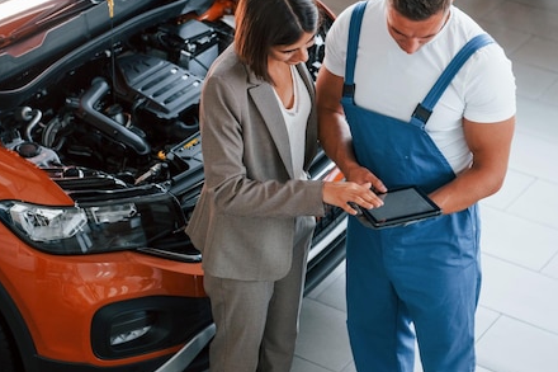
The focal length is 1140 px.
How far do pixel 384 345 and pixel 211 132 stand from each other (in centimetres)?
85

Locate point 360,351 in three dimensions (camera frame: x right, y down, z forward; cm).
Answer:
(23, 45, 315)

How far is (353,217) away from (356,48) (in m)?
0.47

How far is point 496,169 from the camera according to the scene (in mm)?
2676

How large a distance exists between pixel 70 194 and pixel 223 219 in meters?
0.45

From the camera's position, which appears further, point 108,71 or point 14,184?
point 108,71

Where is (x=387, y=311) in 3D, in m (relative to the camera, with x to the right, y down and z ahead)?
(0.29, 0.33, 3.03)

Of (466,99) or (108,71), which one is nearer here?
(466,99)

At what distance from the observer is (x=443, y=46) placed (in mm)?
2610

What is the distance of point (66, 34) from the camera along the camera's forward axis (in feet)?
11.4

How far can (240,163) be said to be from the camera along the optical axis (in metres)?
2.67

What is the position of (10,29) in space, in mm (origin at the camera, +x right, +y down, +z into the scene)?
(-791, -461, 3385)

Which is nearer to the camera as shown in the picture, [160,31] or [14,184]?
[14,184]

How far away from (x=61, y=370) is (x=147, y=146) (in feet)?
2.37

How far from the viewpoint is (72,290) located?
285 centimetres

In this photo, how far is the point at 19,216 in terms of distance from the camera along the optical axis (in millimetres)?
2860

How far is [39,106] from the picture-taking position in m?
3.49

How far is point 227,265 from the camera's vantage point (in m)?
2.77

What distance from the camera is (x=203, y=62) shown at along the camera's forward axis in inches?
148

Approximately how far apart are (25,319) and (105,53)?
1.02m

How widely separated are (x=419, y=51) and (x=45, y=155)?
3.73 ft
